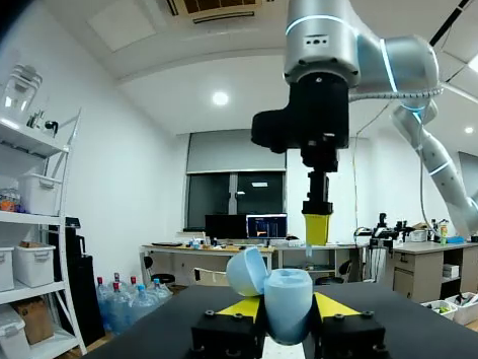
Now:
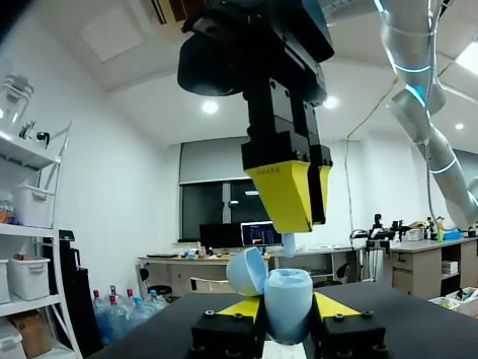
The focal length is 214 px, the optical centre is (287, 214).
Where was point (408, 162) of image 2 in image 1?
[415, 163]
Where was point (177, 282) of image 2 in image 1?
[181, 271]
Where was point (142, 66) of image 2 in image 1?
[152, 56]
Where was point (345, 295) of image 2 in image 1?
[346, 295]
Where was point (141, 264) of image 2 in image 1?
[145, 252]
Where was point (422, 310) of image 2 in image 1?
[418, 315]
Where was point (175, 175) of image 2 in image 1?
[183, 165]
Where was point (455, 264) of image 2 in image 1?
[456, 268]
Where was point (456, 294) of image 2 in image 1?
[455, 298]
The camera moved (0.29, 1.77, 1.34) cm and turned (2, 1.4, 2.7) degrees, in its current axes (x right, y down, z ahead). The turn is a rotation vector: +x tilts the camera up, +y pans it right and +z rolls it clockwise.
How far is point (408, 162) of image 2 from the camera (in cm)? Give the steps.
Same point in image 1: (415, 163)
Lens distortion: too large to triangulate
Depth ≈ 302.6 cm
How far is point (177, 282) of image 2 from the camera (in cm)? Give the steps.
Same point in image 1: (181, 271)
Lens distortion: too large to triangulate
Depth ≈ 269.6 cm
